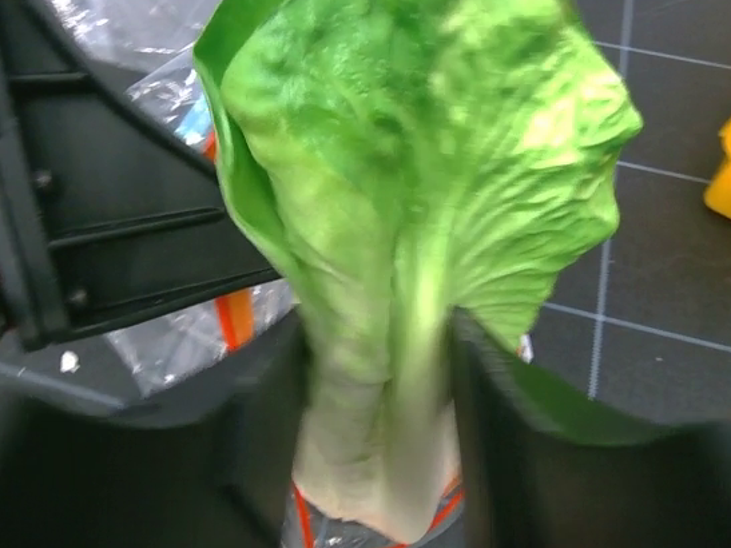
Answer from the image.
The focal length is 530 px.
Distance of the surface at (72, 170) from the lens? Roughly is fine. 13 centimeters
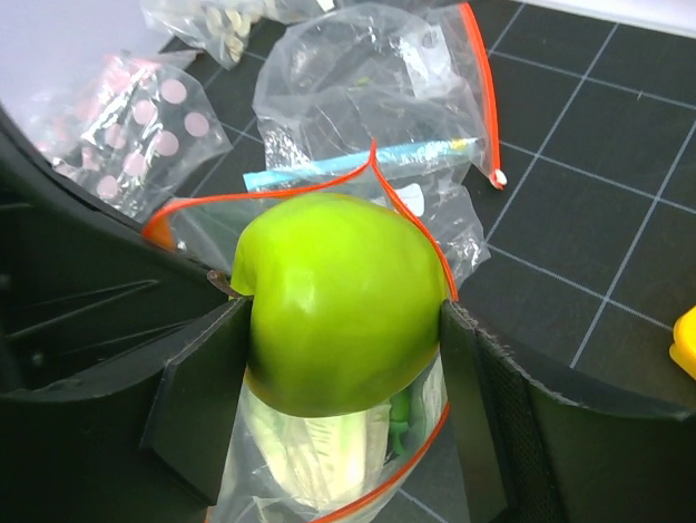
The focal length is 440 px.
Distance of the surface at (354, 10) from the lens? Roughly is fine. 47 centimeters
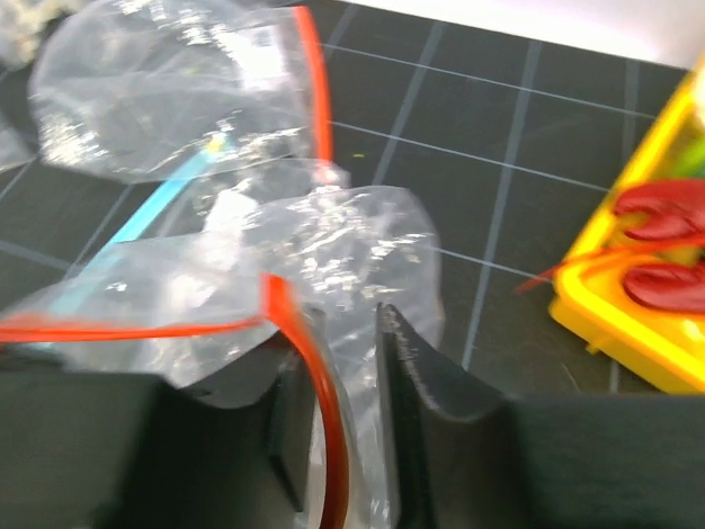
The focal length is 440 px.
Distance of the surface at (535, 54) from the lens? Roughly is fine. 47 centimeters
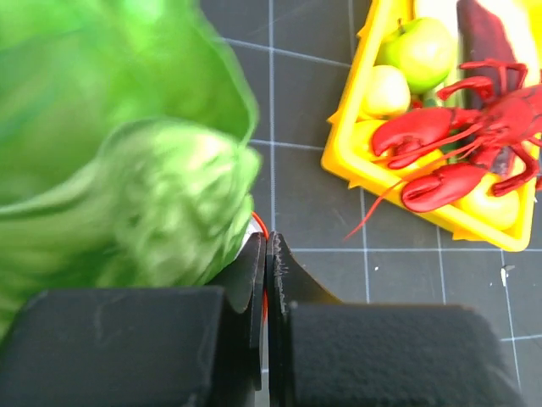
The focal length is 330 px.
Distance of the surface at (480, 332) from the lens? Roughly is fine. 3 centimeters
